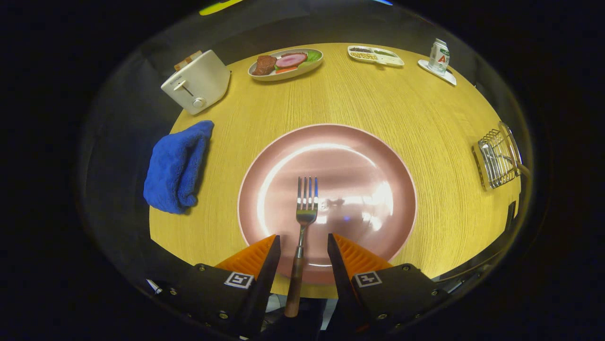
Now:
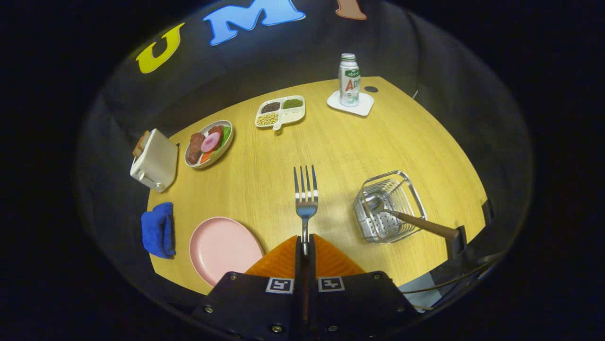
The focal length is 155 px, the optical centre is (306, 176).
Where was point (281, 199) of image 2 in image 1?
[409, 121]
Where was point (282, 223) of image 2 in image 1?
[415, 146]
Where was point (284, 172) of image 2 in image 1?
[404, 99]
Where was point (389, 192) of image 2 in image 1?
[489, 147]
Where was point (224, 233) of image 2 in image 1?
[325, 152]
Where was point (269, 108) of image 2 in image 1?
[360, 50]
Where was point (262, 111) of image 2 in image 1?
[351, 50]
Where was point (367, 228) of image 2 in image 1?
[485, 172]
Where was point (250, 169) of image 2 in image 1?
[358, 87]
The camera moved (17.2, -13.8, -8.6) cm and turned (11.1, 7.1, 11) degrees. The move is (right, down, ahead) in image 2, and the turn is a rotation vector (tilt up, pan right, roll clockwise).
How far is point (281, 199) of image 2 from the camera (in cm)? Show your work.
Same point in image 1: (409, 121)
Lens distortion: too large to triangulate
Depth ≈ 31.4 cm
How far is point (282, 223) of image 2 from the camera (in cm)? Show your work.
Same point in image 1: (415, 146)
Lens distortion: too large to triangulate
Depth ≈ 28.7 cm
